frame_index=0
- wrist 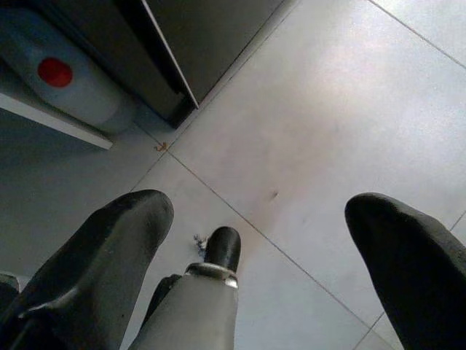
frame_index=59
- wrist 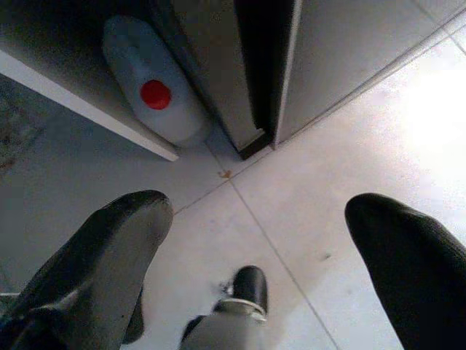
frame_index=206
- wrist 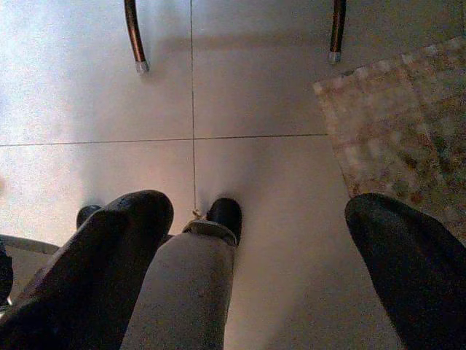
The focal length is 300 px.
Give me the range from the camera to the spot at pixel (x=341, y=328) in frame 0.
approximately 609 mm

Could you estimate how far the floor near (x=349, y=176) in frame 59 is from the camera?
approximately 624 mm

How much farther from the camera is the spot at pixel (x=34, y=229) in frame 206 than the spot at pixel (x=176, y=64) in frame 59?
148 mm

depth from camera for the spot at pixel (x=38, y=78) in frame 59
approximately 263 mm

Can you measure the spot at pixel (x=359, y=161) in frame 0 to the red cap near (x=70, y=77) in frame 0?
approximately 571 mm

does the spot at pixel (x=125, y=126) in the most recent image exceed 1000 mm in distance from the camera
no

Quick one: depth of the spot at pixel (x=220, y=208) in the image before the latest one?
approximately 654 mm

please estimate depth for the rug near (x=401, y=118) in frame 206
approximately 617 mm

